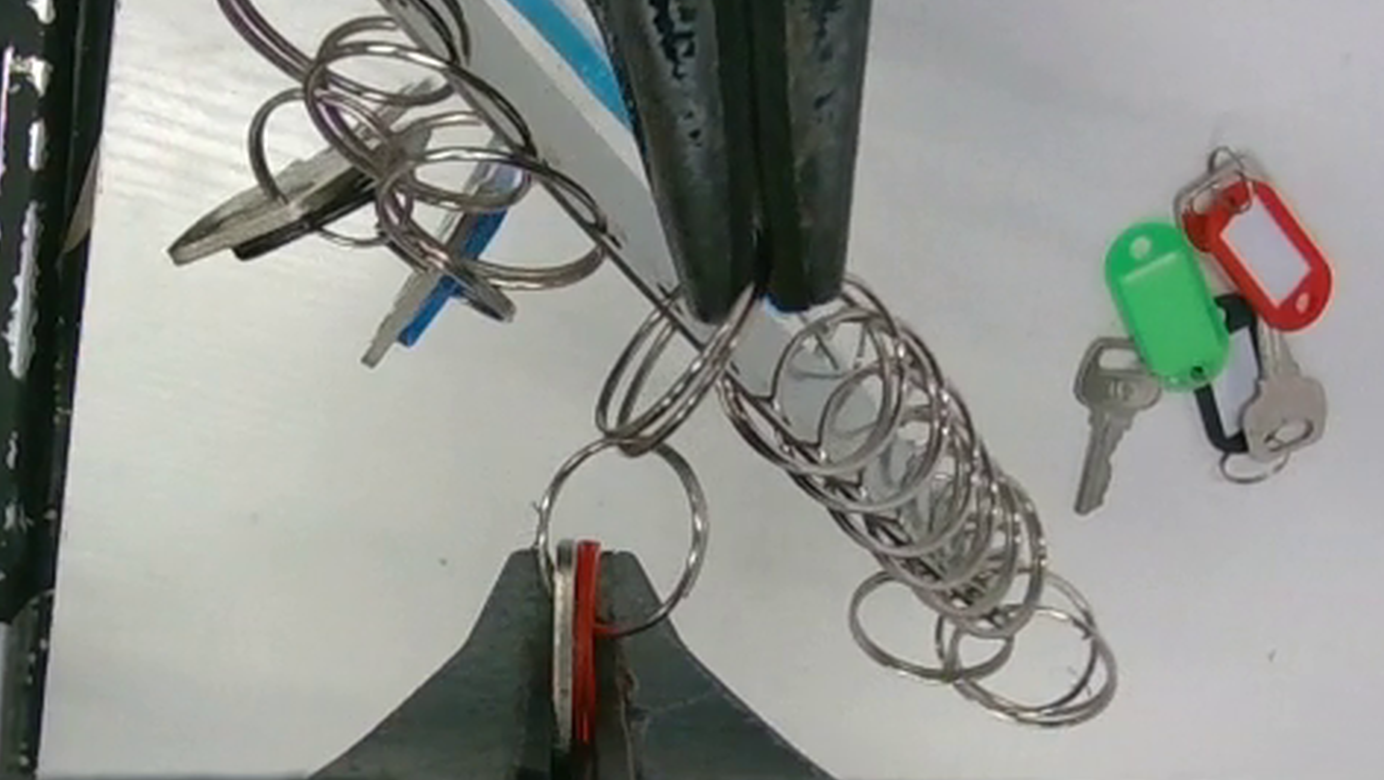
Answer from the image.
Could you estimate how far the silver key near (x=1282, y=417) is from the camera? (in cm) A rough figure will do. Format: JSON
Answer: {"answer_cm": 32}
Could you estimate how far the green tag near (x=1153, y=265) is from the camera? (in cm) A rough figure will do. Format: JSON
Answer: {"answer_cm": 30}
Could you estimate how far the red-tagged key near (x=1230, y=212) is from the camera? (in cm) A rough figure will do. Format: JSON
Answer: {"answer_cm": 29}
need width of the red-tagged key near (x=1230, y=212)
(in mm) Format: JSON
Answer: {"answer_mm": 23}
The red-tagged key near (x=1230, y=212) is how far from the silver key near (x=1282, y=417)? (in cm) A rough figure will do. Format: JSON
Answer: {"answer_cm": 6}
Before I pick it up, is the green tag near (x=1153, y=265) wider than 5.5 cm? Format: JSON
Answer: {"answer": false}
